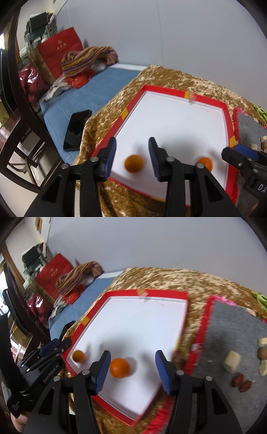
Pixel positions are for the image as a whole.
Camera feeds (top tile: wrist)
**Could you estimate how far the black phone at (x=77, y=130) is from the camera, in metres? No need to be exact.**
Roughly 0.24 m.

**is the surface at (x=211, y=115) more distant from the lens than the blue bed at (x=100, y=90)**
no

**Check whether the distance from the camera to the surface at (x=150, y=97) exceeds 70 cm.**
no

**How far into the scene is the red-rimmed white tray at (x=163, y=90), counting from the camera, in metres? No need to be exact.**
Somewhere near 0.29 m.

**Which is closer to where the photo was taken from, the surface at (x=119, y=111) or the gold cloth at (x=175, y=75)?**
The surface at (x=119, y=111), by the look of it.

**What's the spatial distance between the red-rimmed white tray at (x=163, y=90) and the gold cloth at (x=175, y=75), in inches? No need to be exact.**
~5 in

